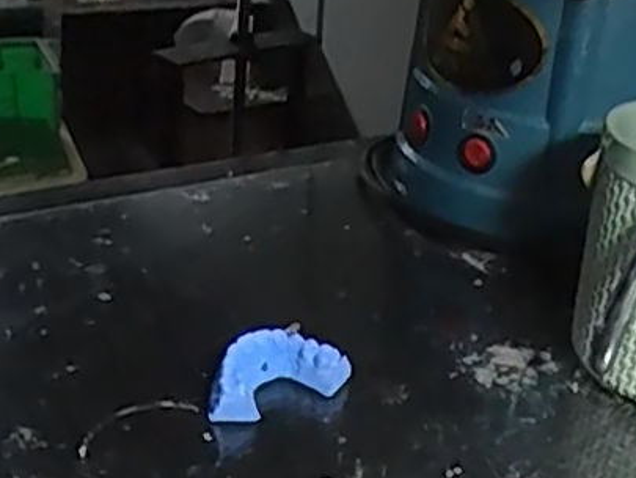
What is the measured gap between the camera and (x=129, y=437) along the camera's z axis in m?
0.36

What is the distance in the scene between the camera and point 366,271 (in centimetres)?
50.0

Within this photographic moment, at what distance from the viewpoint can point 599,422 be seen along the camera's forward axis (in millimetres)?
375

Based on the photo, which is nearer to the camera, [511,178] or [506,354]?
[506,354]

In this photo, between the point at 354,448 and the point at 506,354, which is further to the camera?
the point at 506,354

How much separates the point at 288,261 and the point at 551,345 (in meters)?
0.15

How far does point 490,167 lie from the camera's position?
0.49 metres

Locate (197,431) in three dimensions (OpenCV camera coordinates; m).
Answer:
(-0.047, 0.074, 0.359)

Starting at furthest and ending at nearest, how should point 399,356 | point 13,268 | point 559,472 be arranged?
point 13,268
point 399,356
point 559,472

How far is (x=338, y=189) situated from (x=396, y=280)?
0.316 ft

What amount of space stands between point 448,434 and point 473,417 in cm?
1.7

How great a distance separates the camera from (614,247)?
0.37 meters

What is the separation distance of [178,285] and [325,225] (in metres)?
0.10

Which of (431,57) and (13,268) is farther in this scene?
(431,57)

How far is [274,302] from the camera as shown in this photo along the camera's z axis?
0.47 m

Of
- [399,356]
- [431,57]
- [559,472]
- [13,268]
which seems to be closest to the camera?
[559,472]

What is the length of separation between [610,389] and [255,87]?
62.7 cm

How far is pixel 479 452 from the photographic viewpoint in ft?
1.17

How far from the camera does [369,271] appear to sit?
0.50 m

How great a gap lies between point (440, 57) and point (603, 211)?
0.17 metres

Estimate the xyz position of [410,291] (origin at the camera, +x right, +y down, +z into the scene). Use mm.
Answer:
(48, 27, 478)

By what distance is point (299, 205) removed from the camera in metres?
0.55

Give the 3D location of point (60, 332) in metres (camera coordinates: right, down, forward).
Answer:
(-0.115, 0.042, 0.420)
